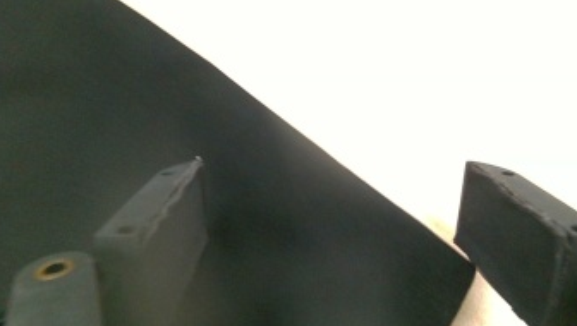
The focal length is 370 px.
[request] Is the surface at (x=275, y=229) or is the surface at (x=100, y=266) the farther one from the camera?
[reply] I think the surface at (x=275, y=229).
[request] Is the surface at (x=189, y=172) or is the surface at (x=287, y=247) the farther one from the camera?
[reply] I think the surface at (x=287, y=247).
[request] From this vantage point, how far off is the surface at (x=230, y=325)?
[reply] The surface at (x=230, y=325) sits about 11.9 cm away.
[request] So is the surface at (x=344, y=256) further from the camera than 5 cm, would you say?
[reply] Yep
[request] Distance, the surface at (x=354, y=325) to the surface at (x=344, y=256)?
[reply] About 2.1 cm, straight-line.
[request] So how far away from us is the surface at (x=354, y=325) in this picture?
[reply] I'd estimate 11.2 cm.
[request] Say how far the surface at (x=275, y=229) is from the surface at (x=287, y=247).
[reply] 0.8 cm or so.
[request] Between the surface at (x=100, y=266) and the surface at (x=230, y=325), what's the distance?
[reply] Looks like 6.2 cm.
